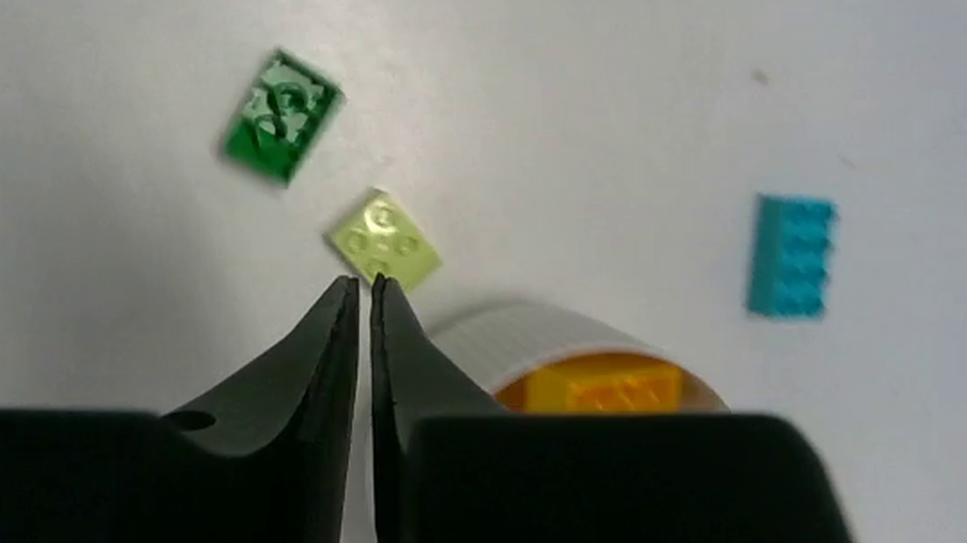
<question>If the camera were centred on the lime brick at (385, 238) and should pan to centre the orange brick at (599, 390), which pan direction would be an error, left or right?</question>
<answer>Left</answer>
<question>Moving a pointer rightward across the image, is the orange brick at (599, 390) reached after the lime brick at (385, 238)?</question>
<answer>Yes</answer>
